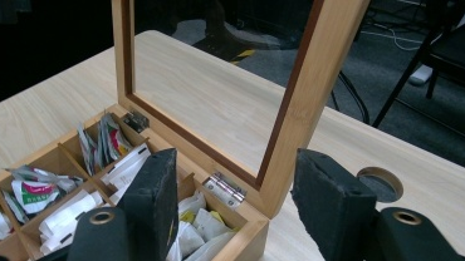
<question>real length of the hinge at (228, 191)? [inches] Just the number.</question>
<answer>1.5</answer>
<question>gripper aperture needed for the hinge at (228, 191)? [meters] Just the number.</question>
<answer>0.019</answer>
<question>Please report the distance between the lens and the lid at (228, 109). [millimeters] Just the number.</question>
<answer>225</answer>
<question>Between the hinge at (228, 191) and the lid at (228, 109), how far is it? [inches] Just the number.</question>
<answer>2.8</answer>
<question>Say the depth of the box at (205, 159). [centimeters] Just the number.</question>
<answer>25.2</answer>
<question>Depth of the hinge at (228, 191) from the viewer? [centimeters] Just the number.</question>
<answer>23.9</answer>
